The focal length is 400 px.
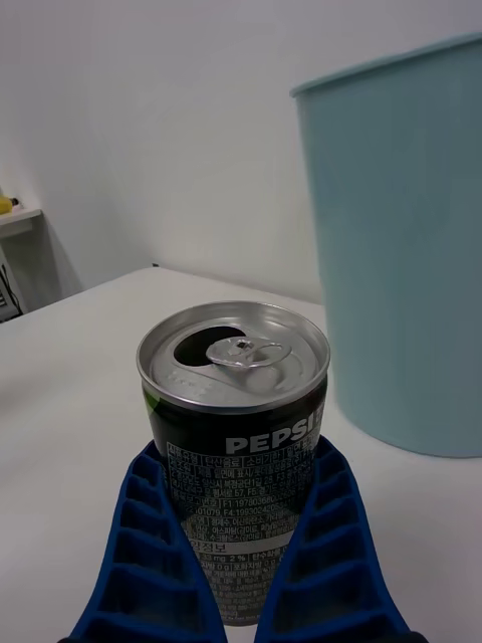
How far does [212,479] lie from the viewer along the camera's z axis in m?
0.104

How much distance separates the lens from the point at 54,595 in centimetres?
21.3

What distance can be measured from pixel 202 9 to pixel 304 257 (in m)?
0.303

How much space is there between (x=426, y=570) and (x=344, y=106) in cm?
22.5

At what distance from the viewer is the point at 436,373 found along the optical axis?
222 millimetres

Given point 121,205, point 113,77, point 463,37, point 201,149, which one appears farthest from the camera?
point 121,205

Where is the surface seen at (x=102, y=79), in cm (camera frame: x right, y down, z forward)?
(-22.9, -41.9, 66.9)

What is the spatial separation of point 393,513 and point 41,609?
19.7cm

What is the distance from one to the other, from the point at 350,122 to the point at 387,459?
20.0cm

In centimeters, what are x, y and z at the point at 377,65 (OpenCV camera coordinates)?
(5.9, -10.9, 16.5)

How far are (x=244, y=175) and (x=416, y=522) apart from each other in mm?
425

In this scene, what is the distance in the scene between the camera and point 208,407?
95mm

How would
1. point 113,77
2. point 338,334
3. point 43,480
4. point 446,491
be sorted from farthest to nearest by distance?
point 113,77 → point 43,480 → point 338,334 → point 446,491

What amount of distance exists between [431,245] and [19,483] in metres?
0.324

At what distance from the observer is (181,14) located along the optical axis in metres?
0.469

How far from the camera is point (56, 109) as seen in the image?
87.2 centimetres

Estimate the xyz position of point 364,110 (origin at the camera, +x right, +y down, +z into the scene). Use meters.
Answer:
(0.058, -0.098, 0.178)

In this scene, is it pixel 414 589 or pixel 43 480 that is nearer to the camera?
pixel 414 589

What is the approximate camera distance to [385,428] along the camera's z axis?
0.261m

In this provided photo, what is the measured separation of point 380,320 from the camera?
227 mm

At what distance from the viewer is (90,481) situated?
0.940ft

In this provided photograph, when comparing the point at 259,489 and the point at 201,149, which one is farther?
the point at 201,149

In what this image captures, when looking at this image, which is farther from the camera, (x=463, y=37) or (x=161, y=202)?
(x=161, y=202)
